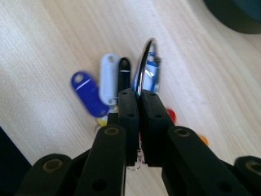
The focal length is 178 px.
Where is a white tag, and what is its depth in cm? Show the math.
Pixel: (108, 78)
Opposite edges: (106, 103), (110, 53)
Size in the image = sqrt((110 - 106)^2 + (103 - 53)^2) = 50 px
Physical size: about 4.7 cm
Depth = focal length * physical size / size in the image = 178 * 4.7 / 50 = 16.7 cm
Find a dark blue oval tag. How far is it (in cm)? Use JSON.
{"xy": [89, 93], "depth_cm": 16.0}
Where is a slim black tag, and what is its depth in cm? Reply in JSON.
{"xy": [125, 73], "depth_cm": 15.7}
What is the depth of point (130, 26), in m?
0.170
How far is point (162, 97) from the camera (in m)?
0.184
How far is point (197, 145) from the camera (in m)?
0.065
